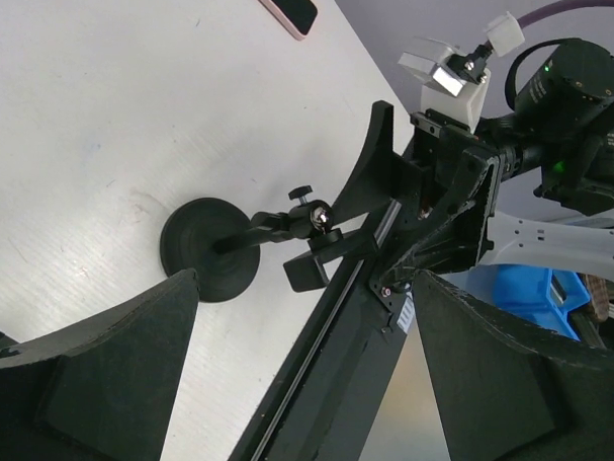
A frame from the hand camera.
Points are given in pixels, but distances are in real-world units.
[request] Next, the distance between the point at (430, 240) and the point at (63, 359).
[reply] 0.274 m
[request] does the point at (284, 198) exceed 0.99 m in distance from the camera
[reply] No
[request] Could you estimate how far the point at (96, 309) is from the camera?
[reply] 0.346 m
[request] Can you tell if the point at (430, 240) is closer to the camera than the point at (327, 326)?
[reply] Yes
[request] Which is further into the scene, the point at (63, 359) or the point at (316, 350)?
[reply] The point at (316, 350)
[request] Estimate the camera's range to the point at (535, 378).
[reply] 0.069 m
